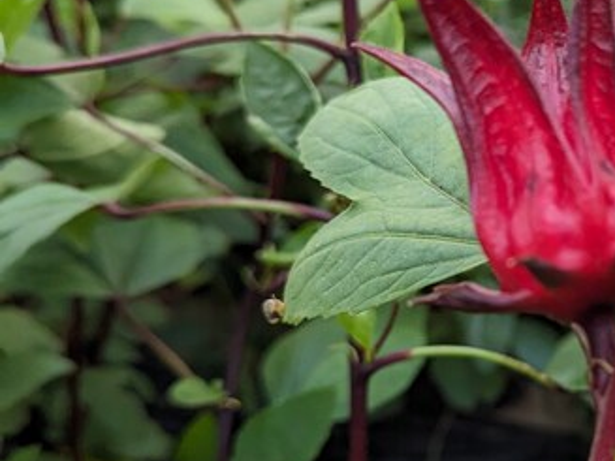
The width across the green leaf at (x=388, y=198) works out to 4 cm.
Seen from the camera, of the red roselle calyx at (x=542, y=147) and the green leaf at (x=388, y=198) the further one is the green leaf.
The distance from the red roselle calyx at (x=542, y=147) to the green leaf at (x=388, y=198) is 6 cm.
